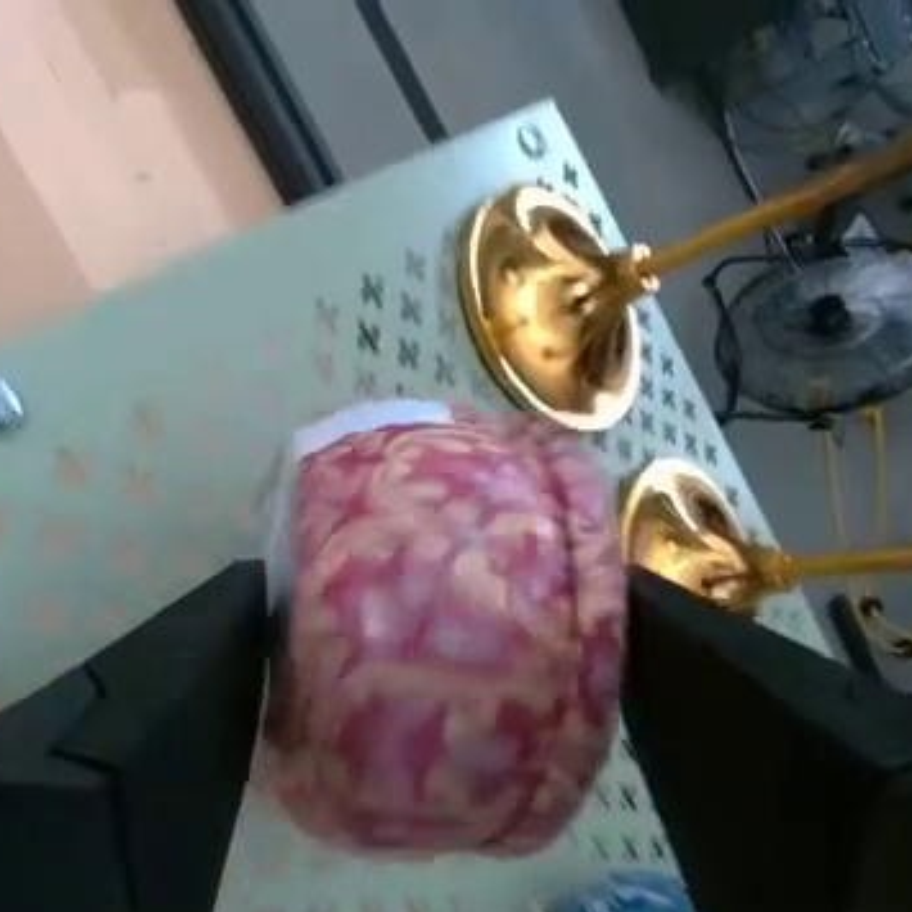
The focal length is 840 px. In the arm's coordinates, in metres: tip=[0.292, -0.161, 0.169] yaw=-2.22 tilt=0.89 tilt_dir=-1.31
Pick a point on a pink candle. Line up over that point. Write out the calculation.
Pink candle: at (450, 640)
Where the gripper would land: (28, 663)
Error right in the image ≈ -0.019 m (measured parallel to the ground, though from here the point appears right of the landing spot)
Error up in the image ≈ -0.008 m (measured parallel to the ground, though from here the point appears above the landing spot)
Image right, in the arm's axes = (cos(yaw), sin(yaw)) = (cos(-2.22), sin(-2.22)) = (-0.605, -0.797)
Image up, in the arm's axes = (-sin(yaw), cos(yaw)) = (0.797, -0.605)
Move = error right · image right + error up · image up = -0.019 · (-0.605, -0.797) + (-0.008) · (0.797, -0.605) = (0.005, 0.020) m
Goal = tip + move = (0.292, -0.161) + (0.005, 0.020) = (0.297, -0.141) m
Length of the move = √(0.005² + 0.020²) = 0.021 m
Already lined up (within 0.02 m)? 0.021 ≥ 0.02, so no
